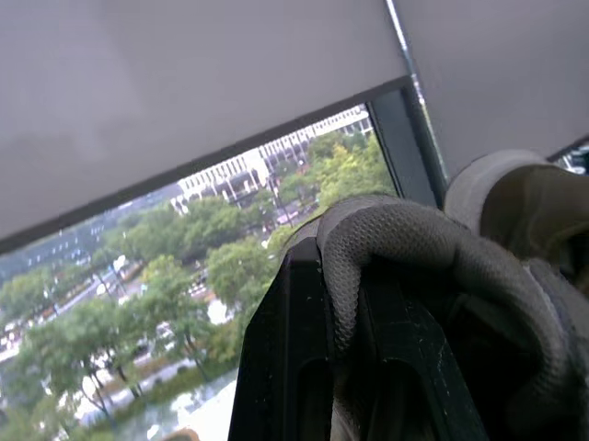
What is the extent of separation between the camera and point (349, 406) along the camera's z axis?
71 mm

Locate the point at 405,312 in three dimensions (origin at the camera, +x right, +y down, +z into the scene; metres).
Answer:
(0.019, 0.017, 0.065)

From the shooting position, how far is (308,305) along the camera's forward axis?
0.216 feet

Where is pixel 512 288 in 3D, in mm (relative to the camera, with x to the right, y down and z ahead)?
(39, 12, 66)

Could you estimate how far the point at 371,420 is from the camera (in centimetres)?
6.5

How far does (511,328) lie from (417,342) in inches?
0.77

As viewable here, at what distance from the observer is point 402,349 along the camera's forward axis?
0.197ft

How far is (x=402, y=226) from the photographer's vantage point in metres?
0.070

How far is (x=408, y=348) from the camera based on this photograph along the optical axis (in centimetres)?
6.0

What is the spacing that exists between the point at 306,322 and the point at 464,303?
34 mm

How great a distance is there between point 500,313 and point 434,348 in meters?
0.017

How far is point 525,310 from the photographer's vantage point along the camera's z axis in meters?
0.064

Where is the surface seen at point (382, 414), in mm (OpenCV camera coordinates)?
(15, 34, 63)

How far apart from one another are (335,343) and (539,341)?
0.115ft

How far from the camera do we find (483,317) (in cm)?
7.1

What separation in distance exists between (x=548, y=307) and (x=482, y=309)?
0.011m

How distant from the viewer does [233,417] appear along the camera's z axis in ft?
0.178
